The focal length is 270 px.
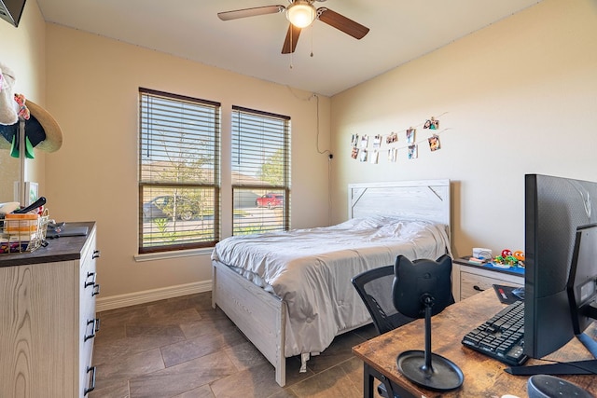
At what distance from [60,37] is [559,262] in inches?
154

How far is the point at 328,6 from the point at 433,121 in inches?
65.0

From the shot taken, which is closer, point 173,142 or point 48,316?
point 48,316

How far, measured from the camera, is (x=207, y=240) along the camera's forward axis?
3.42 metres

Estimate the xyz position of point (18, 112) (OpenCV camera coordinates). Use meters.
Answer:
(-1.38, -0.43, 1.32)

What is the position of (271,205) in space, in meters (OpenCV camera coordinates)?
(-0.39, 0.10, 3.93)

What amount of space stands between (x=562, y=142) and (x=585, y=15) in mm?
960

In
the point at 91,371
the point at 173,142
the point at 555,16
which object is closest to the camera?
the point at 91,371

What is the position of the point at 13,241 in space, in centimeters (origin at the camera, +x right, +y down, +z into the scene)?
(-109, 16, 103)

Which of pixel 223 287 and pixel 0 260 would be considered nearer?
pixel 0 260

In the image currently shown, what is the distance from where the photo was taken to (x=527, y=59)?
2.36 meters

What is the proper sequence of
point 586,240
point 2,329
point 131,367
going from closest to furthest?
point 586,240, point 2,329, point 131,367

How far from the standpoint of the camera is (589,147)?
205 cm

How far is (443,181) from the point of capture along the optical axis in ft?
9.41

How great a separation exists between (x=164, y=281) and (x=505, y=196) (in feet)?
11.9

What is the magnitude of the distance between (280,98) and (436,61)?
2.03 meters

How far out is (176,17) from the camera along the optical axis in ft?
8.12

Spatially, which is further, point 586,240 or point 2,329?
point 2,329

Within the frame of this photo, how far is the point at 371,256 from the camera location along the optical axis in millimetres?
2096

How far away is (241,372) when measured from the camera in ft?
5.98

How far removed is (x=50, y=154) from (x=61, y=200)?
0.45 m

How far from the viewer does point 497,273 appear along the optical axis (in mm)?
2211

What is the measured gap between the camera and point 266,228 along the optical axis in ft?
12.7
